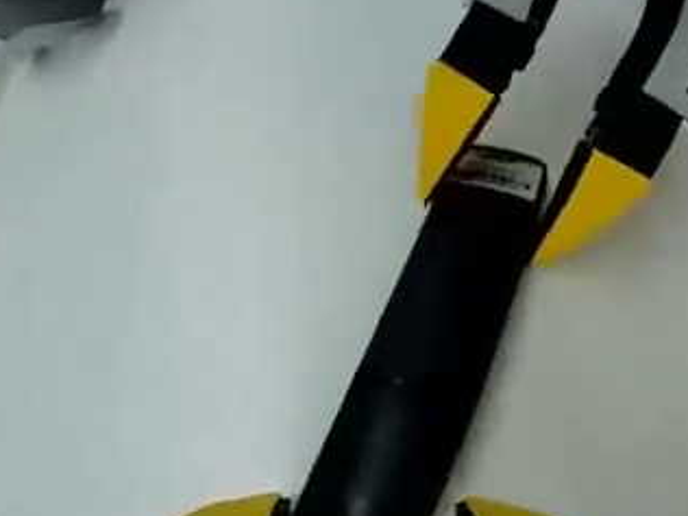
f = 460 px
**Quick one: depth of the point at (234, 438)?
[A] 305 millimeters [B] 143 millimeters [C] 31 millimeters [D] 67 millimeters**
B

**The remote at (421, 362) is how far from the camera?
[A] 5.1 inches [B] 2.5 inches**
A

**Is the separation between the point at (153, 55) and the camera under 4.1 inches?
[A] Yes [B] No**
B

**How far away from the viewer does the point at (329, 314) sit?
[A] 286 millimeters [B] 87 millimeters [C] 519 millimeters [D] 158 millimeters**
D

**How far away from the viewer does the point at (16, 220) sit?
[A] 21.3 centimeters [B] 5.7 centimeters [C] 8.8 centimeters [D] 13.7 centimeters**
A

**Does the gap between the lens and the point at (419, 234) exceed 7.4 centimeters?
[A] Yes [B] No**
A

